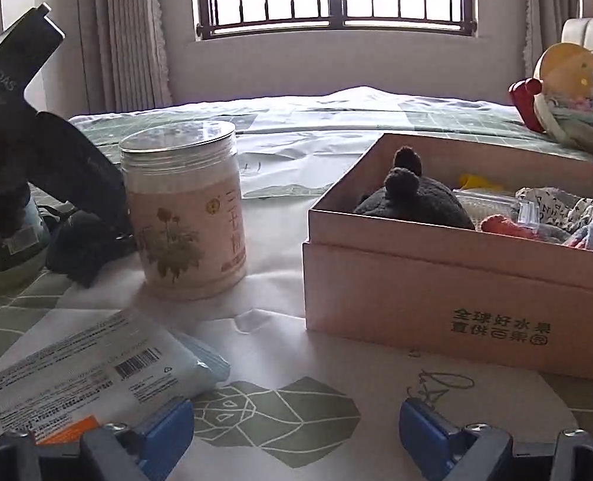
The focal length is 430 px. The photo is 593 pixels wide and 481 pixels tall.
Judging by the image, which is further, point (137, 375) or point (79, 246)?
point (79, 246)

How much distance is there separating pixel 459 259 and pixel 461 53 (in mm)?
2108

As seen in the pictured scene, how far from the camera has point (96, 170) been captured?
0.811 ft

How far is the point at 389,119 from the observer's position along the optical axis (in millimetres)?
818

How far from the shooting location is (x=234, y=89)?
2.151 m

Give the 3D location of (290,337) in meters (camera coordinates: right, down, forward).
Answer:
(-0.003, 0.050, 0.223)

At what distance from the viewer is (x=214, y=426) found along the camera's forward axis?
16.7 centimetres

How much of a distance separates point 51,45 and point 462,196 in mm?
286

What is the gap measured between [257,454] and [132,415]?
0.053 meters

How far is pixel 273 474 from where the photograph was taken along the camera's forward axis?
0.145 metres

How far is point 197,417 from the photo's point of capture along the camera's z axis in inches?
6.82

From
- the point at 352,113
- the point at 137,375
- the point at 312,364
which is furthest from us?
the point at 352,113

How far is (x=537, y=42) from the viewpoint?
5.564 feet

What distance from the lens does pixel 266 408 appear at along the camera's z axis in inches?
6.97

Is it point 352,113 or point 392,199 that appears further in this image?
point 352,113

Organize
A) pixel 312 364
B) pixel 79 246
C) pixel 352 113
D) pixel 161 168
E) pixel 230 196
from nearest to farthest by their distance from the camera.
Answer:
pixel 312 364 → pixel 161 168 → pixel 230 196 → pixel 79 246 → pixel 352 113

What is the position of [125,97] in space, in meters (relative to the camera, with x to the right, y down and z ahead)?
(-0.876, -0.768, 2.100)

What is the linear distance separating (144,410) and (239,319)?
0.088 metres

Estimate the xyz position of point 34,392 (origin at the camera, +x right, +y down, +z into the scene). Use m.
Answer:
(-0.121, 0.066, 0.168)

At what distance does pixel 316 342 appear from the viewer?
21.7cm

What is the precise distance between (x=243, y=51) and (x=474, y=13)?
1.164 m

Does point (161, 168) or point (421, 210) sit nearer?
point (421, 210)

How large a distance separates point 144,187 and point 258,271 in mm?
95
